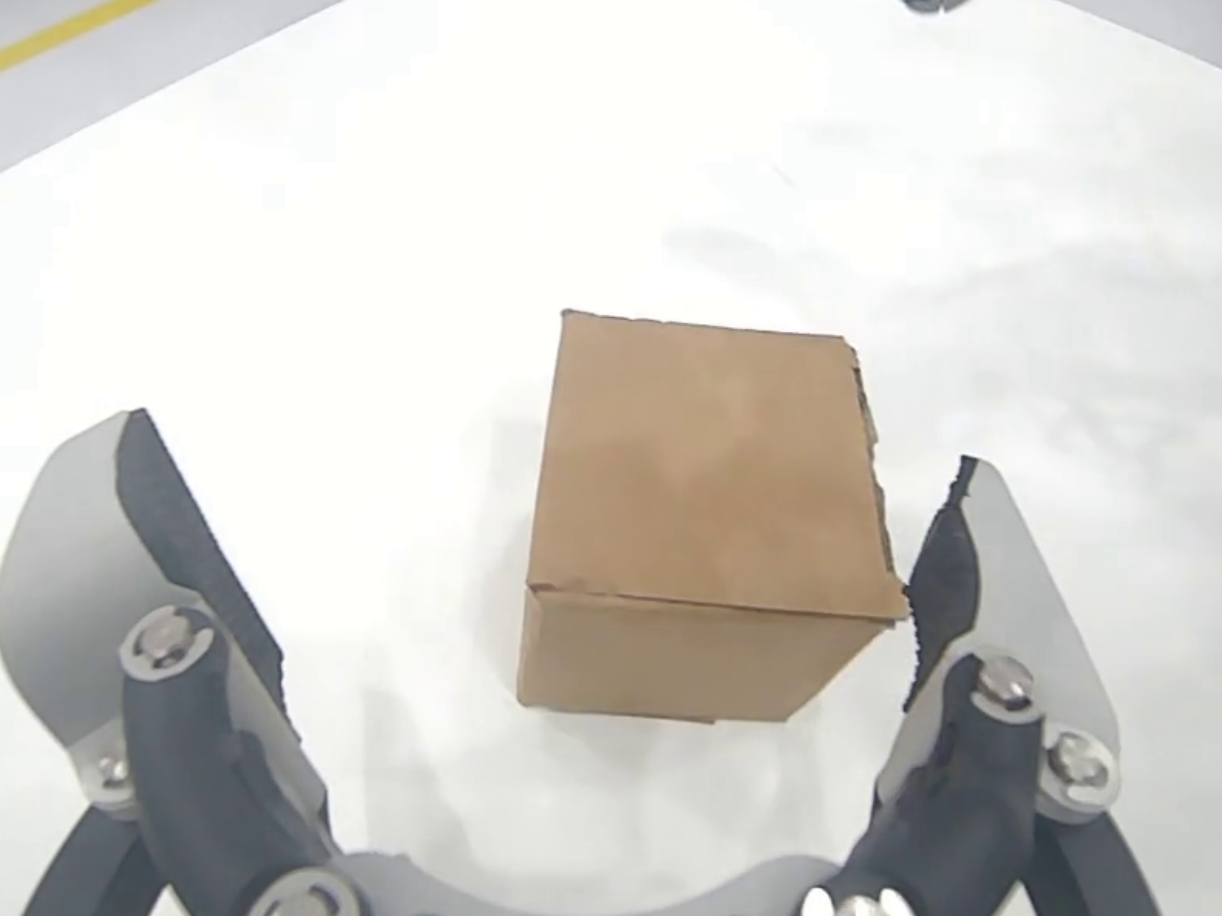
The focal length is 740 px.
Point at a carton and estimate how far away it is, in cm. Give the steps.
Pixel: (711, 519)
Edge pixels: (535, 508), (889, 542)
Size in pixels = √((889 − 535)² + (542 − 508)²) = 356 px
Actual size ≈ 7.8 cm
Depth = focal length × actual size / size in pixels = 740 × 7.8 / 356 = 16.2 cm
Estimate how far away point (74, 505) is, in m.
0.07
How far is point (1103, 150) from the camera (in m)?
0.42
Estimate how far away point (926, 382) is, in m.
0.30
